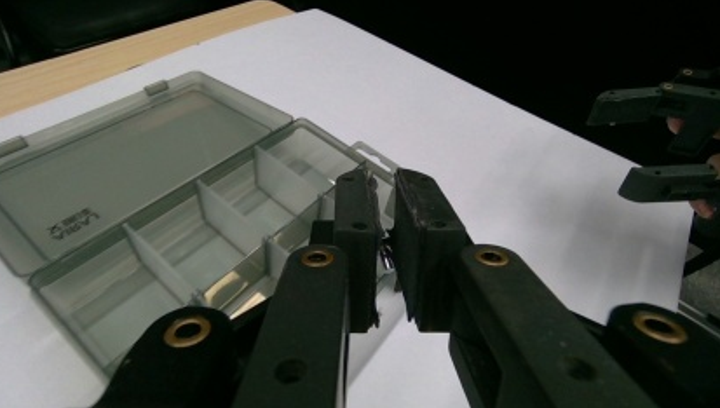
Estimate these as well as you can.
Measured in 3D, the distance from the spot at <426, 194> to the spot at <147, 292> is eight inches.
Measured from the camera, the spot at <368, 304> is three inches away.
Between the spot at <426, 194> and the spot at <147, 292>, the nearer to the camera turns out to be the spot at <426, 194>.
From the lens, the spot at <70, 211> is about ten inches away.
